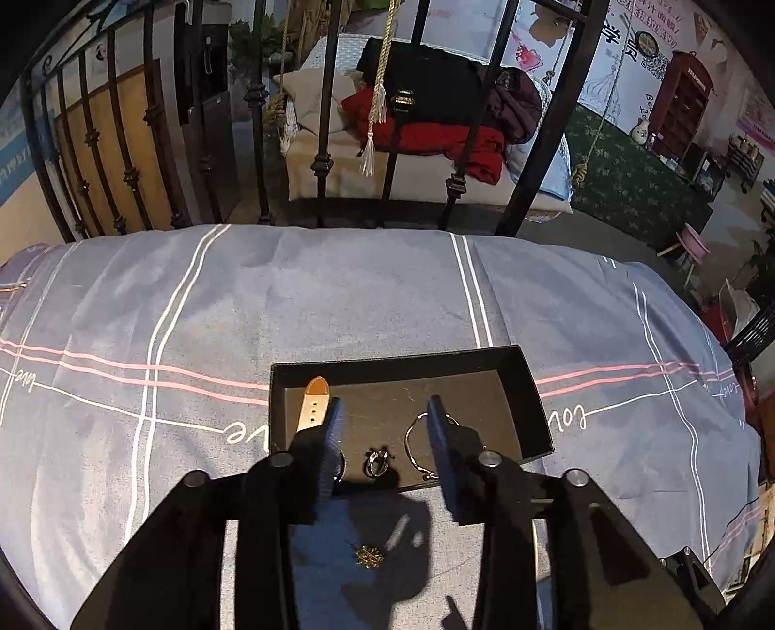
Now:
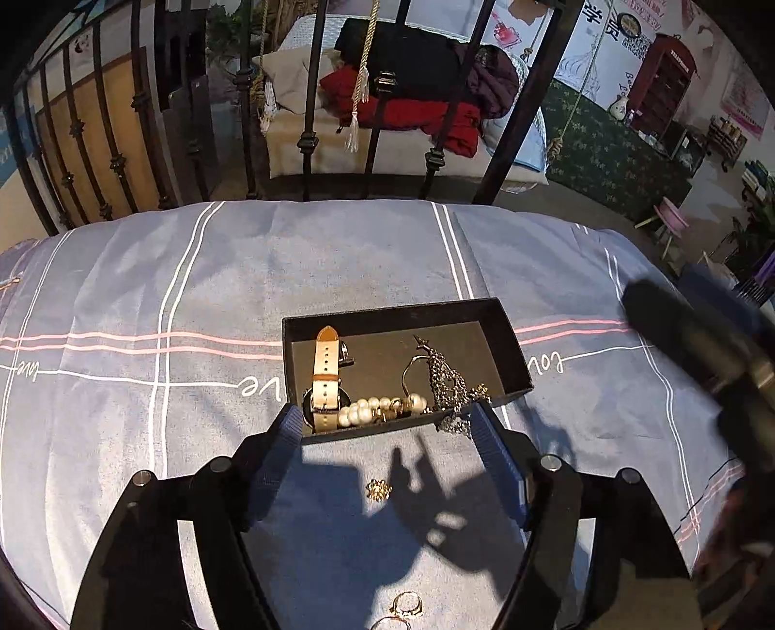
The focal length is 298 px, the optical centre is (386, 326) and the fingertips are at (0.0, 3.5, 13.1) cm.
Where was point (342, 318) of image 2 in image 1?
[339, 367]
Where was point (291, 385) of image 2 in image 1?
[277, 437]
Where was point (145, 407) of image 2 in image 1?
[130, 440]
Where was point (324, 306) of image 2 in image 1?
[324, 348]
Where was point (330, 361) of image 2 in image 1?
[316, 419]
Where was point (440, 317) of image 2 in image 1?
[453, 366]
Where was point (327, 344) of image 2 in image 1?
[315, 398]
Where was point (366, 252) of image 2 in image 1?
[375, 288]
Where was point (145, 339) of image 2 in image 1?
[134, 368]
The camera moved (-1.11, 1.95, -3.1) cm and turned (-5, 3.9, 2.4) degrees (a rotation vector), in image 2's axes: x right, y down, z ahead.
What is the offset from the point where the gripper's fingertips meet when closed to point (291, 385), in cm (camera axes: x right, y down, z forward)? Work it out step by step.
Match in image 1: (277, 437)
Lens distortion: too large to triangulate
Depth by eye ≈ 22.2 cm
Right of the camera ≈ -7.5 cm
Down from the camera ≈ 4.6 cm
From the fingertips = (right, down, depth) − fingertips = (-7.5, 4.6, 22.2) − (0.0, 3.5, 13.1) = (-7.5, 1.1, 9.1) cm
Would the fingertips close on that exact spot? no
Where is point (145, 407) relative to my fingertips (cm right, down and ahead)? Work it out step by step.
Match in image 1: (130, 440)
Lens distortion: too large to triangulate
Depth by eye ≈ 19.0 cm
Right of the camera ≈ -21.2 cm
Down from the camera ≈ 7.1 cm
From the fingertips = (right, down, depth) − fingertips = (-21.2, 7.1, 19.0) − (0.0, 3.5, 13.1) = (-21.2, 3.6, 5.9) cm
Would the fingertips close on that exact spot? no
